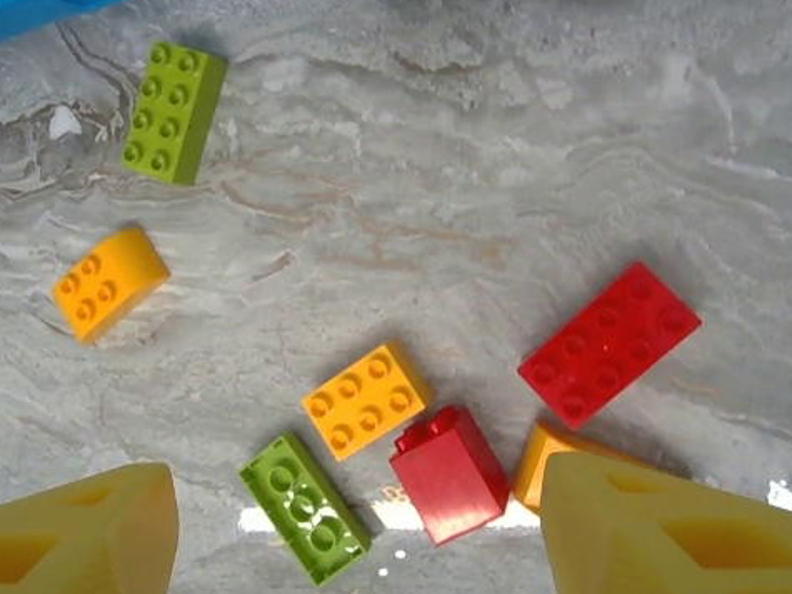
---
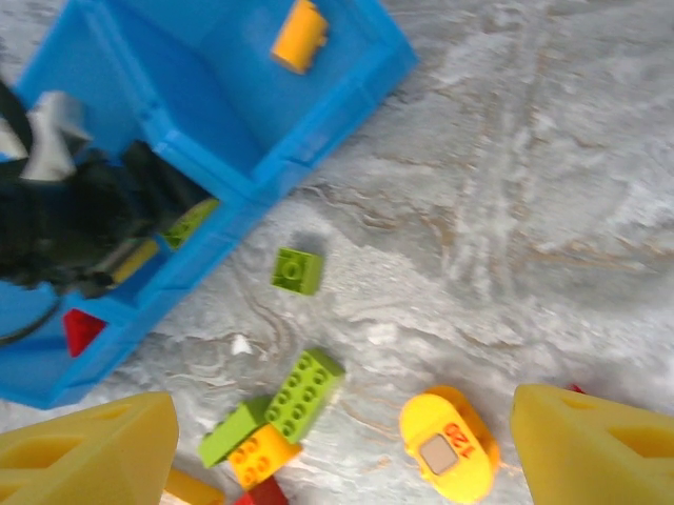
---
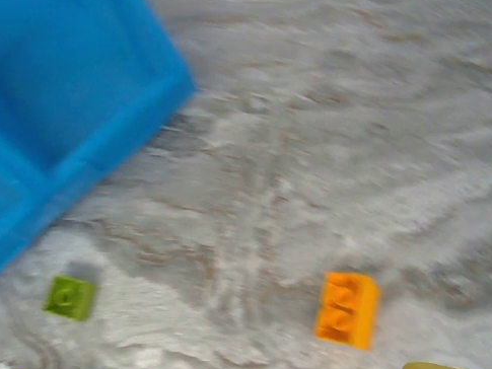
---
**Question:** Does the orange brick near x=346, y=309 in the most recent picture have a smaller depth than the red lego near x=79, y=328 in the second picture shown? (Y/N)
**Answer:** Y

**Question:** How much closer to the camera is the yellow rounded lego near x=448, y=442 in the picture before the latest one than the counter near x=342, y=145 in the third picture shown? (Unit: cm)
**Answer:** 9 cm

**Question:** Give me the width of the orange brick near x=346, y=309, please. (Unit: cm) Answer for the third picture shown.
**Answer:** 4 cm

